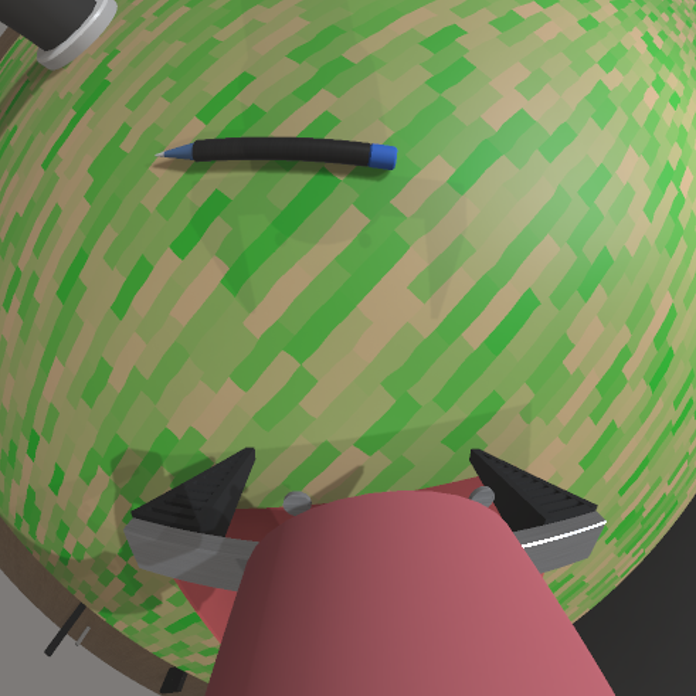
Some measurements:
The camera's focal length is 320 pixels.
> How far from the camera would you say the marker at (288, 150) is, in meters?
0.137 meters
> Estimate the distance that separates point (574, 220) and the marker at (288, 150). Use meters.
0.171 meters
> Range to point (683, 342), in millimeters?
167 millimeters
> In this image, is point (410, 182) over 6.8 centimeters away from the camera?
yes
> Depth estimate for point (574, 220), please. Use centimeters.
15.4 centimeters
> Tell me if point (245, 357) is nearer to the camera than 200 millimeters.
yes
